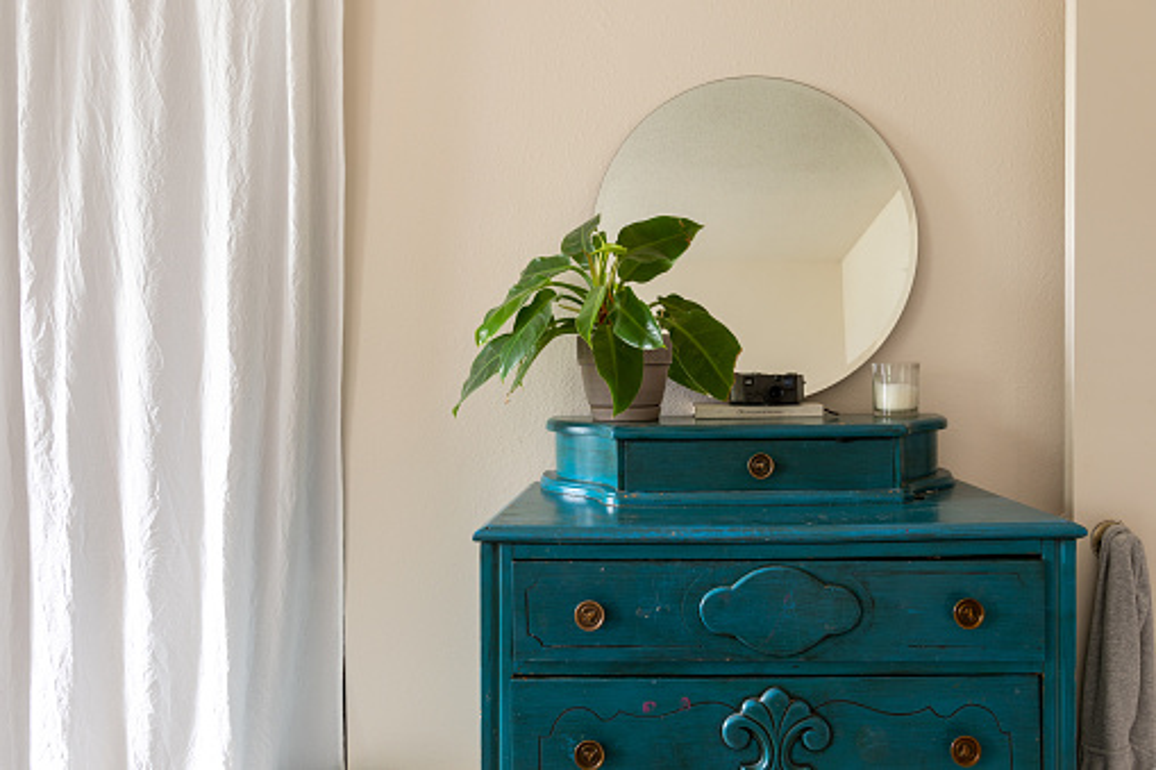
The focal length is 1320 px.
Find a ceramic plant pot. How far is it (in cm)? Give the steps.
Pixel: (643, 396)
Opposite edges: (582, 385), (664, 385)
Apparent size = 664 − 582 = 82 px
Real size ≈ 14.7 cm
Depth = focal length × real size ÷ apparent size = 1320 × 14.7 ÷ 82 = 236.6 cm
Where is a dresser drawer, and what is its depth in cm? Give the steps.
Pixel: (777, 614)
Opposite edges: (514, 614), (1041, 609)
Apparent size = √((1041 − 514)² + (614 − 609)²) = 527 px
Real size ≈ 83.2 cm
Depth = focal length × real size ÷ apparent size = 1320 × 83.2 ÷ 527 = 208.4 cm
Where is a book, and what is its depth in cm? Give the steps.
Pixel: (755, 412)
Opposite edges: (696, 412), (821, 409)
Apparent size = √((821 − 696)² + (412 − 409)²) = 125 px
Real size ≈ 22.9 cm
Depth = focal length × real size ÷ apparent size = 1320 × 22.9 ÷ 125 = 241.8 cm
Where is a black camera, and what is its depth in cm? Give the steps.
Pixel: (766, 389)
Opposite edges: (732, 389), (800, 389)
Apparent size = 800 − 732 = 68 px
Real size ≈ 12.7 cm
Depth = focal length × real size ÷ apparent size = 1320 × 12.7 ÷ 68 = 246.5 cm
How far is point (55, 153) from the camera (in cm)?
235.6
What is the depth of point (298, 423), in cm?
258.9
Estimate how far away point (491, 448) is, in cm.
268.8
